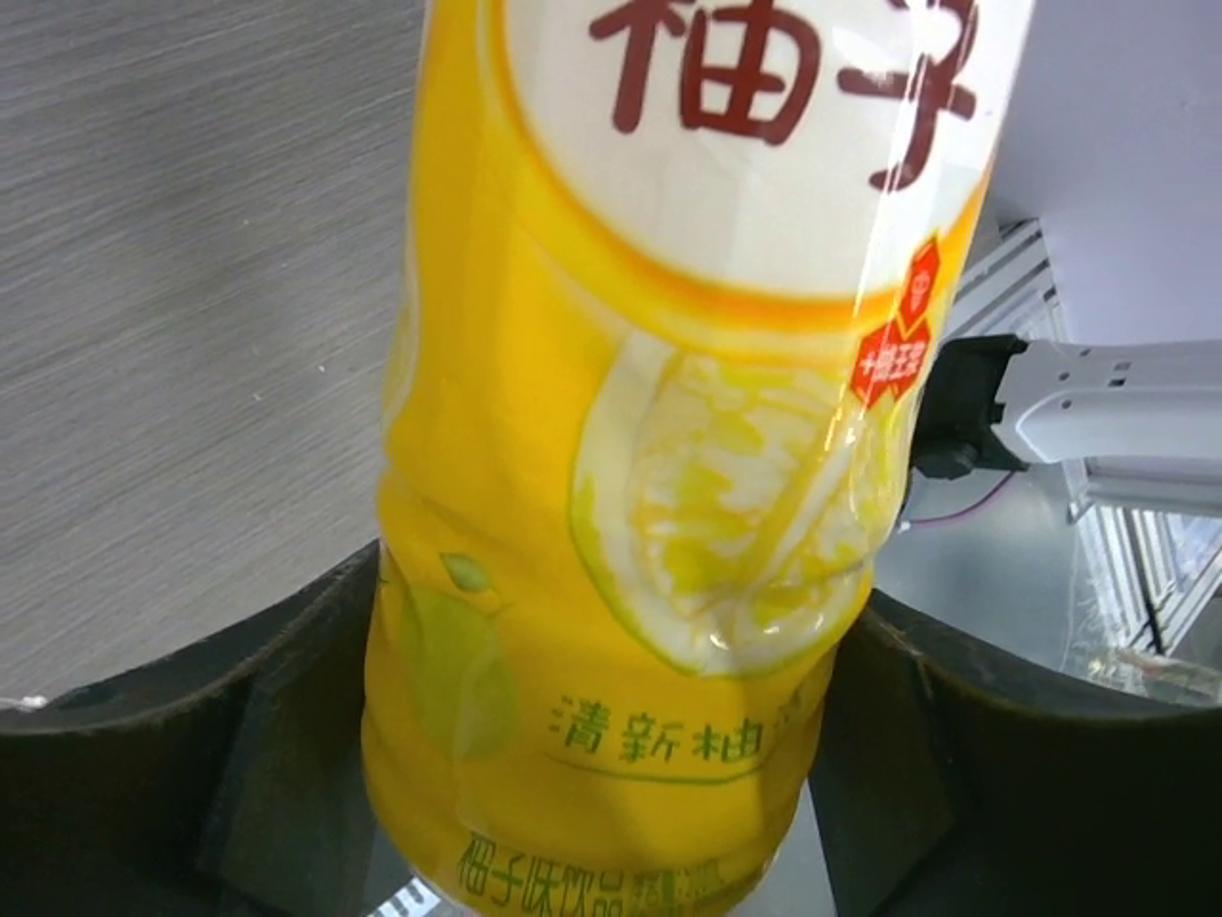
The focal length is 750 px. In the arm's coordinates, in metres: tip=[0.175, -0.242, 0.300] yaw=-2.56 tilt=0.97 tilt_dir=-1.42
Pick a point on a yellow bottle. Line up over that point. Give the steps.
Yellow bottle: pixel (694, 214)
Where the gripper would land: (316, 484)
Error right in the image: about -0.032 m (as if seen from straight overhead; perspective puts the point's pixel right of the landing spot)
Error up in the image: about 0.044 m
Image right, in the arm's axes = (cos(yaw), sin(yaw)) = (cos(-2.56), sin(-2.56)) = (-0.836, -0.549)
Image up, in the arm's axes = (-sin(yaw), cos(yaw)) = (0.549, -0.836)
Move = error right * image right + error up * image up = -0.032 * (-0.836, -0.549) + 0.044 * (0.549, -0.836) = (0.051, -0.019) m
Goal = tip + move = (0.175, -0.242) + (0.051, -0.019) = (0.226, -0.261) m
Length of the move = sqrt(0.051^2 + (-0.019)^2) = 0.054 m
Lined up before the move (within 0.02 m)? 0.054 >= 0.02, so no
